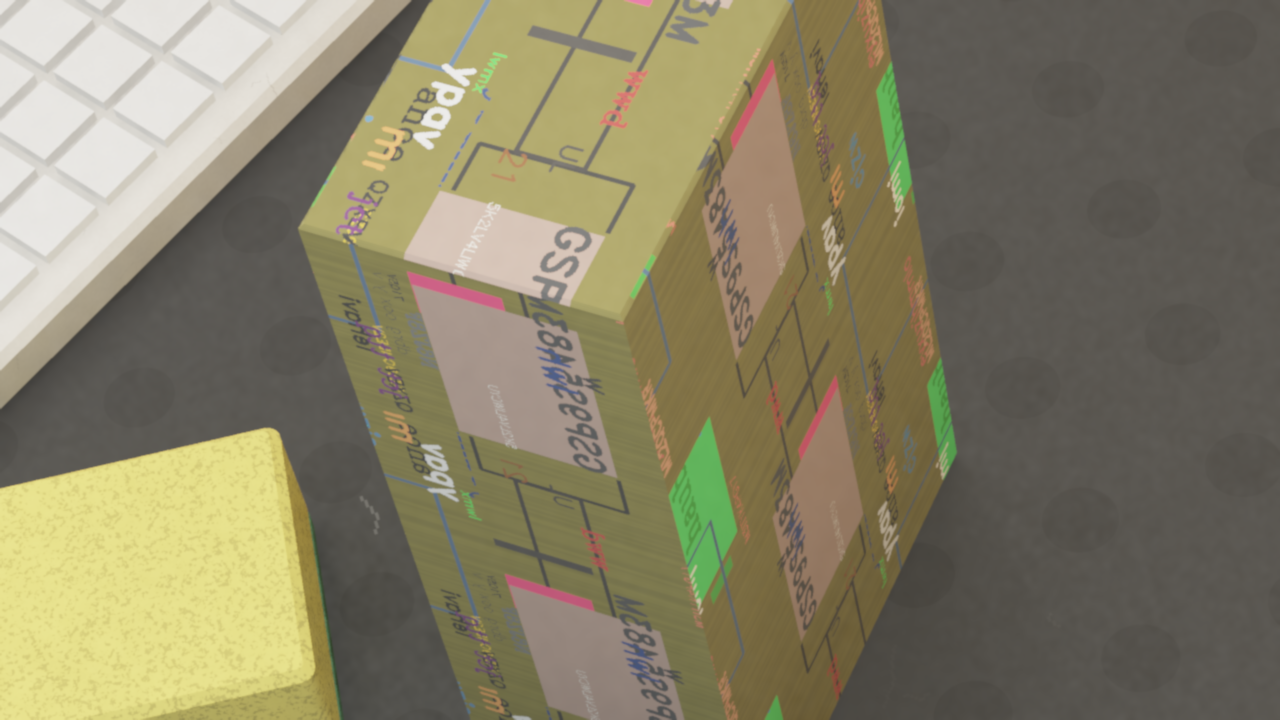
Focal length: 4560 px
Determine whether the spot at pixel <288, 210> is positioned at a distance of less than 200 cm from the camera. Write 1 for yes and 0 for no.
1
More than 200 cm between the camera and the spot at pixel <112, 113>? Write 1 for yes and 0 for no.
0
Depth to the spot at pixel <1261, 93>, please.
About 98.5 cm
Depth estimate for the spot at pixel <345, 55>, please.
About 102.4 cm
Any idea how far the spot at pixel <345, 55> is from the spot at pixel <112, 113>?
About 5.4 cm
